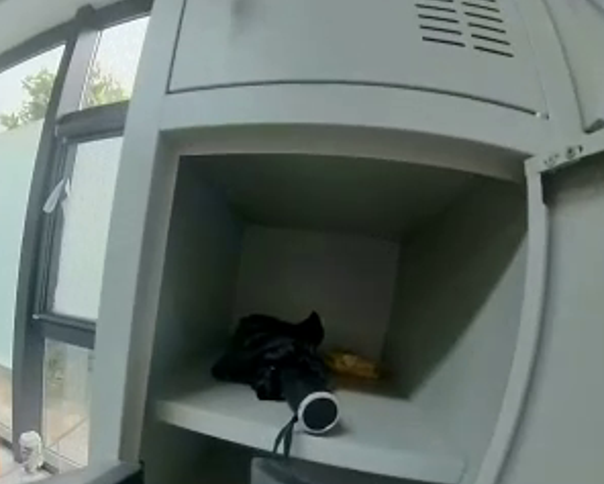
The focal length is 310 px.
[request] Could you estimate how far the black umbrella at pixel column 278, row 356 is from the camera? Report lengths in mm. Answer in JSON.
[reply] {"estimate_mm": 287}
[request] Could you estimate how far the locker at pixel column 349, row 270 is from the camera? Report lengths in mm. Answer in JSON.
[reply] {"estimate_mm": 583}
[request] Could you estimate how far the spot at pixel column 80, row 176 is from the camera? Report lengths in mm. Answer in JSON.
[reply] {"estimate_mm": 1015}
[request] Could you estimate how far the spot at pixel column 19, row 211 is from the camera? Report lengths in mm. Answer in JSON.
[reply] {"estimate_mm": 1028}
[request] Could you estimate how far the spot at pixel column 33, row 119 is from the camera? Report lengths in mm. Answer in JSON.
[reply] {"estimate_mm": 1152}
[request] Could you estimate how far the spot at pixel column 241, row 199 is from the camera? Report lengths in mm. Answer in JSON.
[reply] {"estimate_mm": 456}
